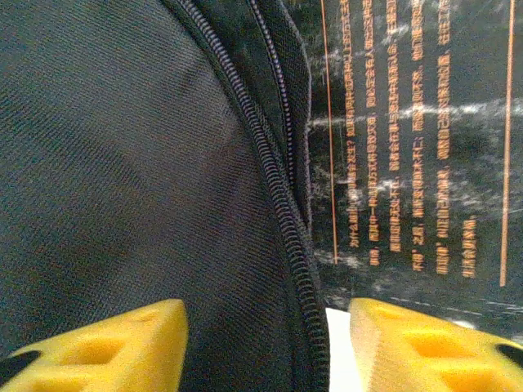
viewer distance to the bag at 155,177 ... 121 millimeters
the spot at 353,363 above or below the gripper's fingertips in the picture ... Below
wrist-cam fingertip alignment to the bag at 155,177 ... Left 42 millimeters, then up 25 millimeters
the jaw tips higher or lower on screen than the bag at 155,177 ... Lower
